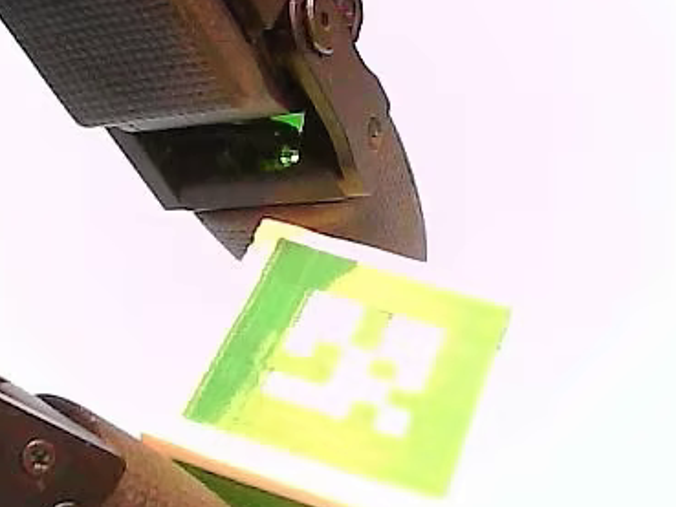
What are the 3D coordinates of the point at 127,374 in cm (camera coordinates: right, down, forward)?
(-5.2, 3.0, 30.9)

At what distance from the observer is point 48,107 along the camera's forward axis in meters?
0.378

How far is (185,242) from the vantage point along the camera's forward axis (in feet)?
1.151

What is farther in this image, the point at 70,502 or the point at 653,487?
the point at 653,487

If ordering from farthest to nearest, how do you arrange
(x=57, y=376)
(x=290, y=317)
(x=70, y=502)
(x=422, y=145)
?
(x=422, y=145), (x=57, y=376), (x=290, y=317), (x=70, y=502)

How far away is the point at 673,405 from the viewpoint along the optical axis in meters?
0.354

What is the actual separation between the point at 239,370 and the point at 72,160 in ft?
0.838

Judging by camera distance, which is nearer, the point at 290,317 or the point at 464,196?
the point at 290,317

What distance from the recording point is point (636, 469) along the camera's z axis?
331mm

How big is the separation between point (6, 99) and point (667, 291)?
0.721 feet

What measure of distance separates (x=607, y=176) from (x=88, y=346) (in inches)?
8.17

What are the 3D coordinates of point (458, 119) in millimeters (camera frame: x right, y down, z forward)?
(42, -46, 435)

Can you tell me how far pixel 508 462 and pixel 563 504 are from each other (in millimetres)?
19

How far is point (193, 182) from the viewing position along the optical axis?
14.2 cm

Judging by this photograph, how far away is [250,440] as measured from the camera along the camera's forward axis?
0.113 metres

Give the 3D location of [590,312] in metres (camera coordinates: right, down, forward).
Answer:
(0.078, 0.018, 0.377)

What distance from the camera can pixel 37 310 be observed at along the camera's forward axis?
0.316 m

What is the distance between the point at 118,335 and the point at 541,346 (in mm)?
123

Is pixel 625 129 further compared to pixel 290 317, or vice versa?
pixel 625 129

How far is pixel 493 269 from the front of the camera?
37.8 cm

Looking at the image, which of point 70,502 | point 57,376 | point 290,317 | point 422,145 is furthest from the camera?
point 422,145

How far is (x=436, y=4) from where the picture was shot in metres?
0.493

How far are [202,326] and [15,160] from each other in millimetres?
79
